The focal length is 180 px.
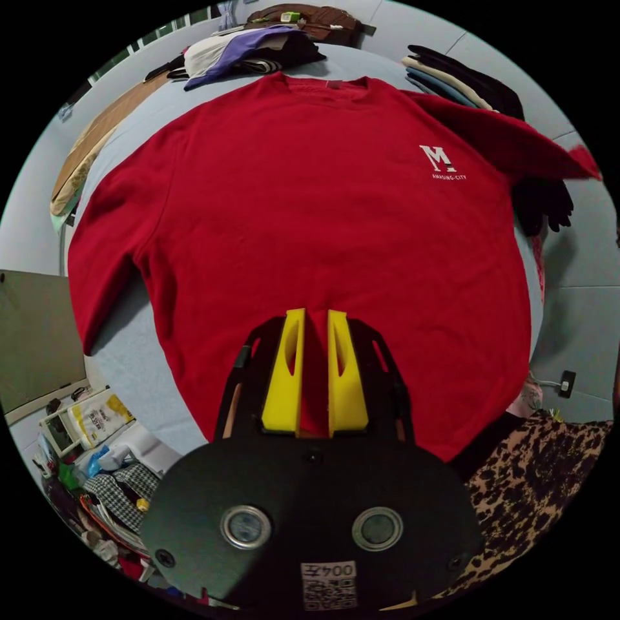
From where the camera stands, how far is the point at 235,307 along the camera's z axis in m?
0.159

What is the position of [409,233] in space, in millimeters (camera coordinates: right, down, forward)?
(110, -93, 177)

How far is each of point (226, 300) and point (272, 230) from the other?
0.259ft

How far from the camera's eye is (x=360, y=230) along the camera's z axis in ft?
0.560

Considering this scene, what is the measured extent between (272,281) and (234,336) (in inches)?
2.46

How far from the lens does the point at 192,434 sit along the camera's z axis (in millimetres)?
162

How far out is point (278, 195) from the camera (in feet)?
0.522

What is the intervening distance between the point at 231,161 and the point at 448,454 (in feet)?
1.689

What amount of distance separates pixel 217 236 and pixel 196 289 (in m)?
0.056

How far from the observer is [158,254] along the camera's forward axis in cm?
14.2

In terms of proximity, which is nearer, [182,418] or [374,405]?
[374,405]

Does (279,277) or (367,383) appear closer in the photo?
(367,383)

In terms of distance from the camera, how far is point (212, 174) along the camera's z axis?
14.7cm

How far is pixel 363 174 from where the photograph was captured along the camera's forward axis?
0.553 feet

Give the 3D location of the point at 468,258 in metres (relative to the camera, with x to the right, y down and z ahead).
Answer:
(0.217, -0.080, 0.189)

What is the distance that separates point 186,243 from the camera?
149 mm

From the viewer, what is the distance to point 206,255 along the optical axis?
0.503 feet

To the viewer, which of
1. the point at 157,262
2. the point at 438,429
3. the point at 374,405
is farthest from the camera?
the point at 438,429

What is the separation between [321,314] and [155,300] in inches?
6.59

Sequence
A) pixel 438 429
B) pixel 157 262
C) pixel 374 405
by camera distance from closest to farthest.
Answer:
1. pixel 374 405
2. pixel 157 262
3. pixel 438 429

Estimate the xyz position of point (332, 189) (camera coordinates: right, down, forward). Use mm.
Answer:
(21, -134, 165)
